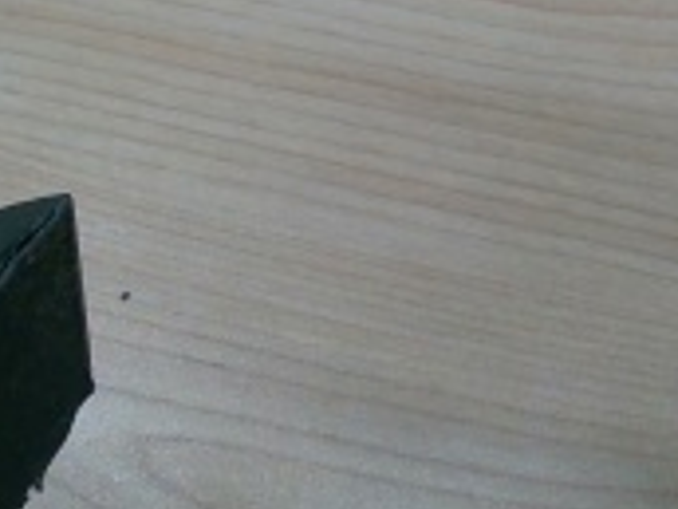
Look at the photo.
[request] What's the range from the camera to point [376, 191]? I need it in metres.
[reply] Seen from the camera, point [376, 191] lies at a depth of 0.151 meters.
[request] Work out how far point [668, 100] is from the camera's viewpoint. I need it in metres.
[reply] Looking through the camera, point [668, 100] is about 0.156 meters away.
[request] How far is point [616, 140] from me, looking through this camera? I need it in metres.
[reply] Point [616, 140] is at a depth of 0.152 meters.
